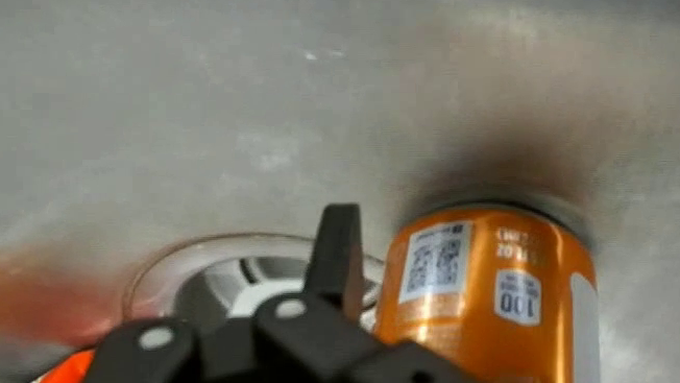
The estimated depth of the orange can at column 494, row 297 from the camera is 171 millimeters.
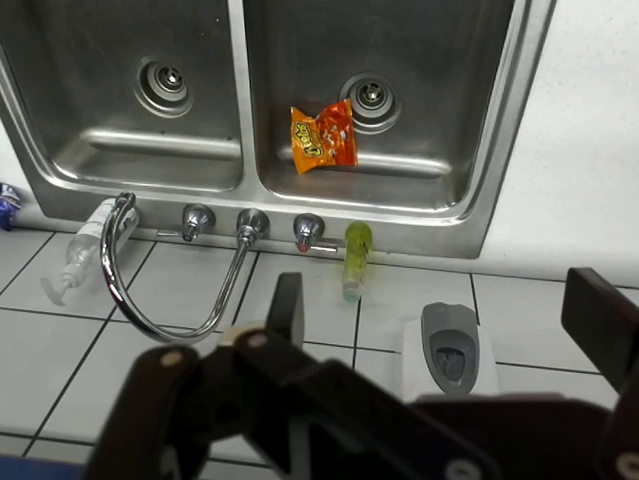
The estimated depth of the surface at column 610, row 181 from the camera is 751 millimeters.
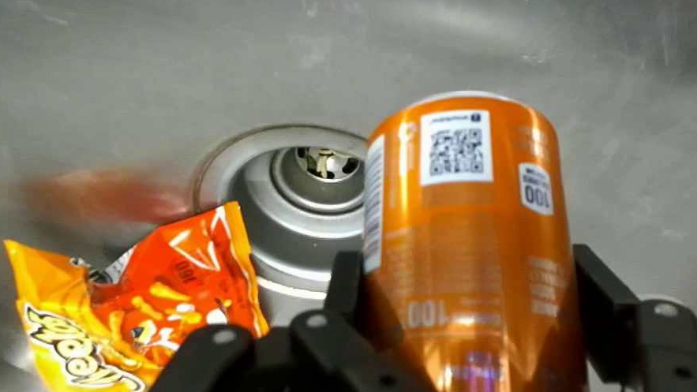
The estimated depth of the white code label at column 457, row 148 from the camera is 145 millimeters.
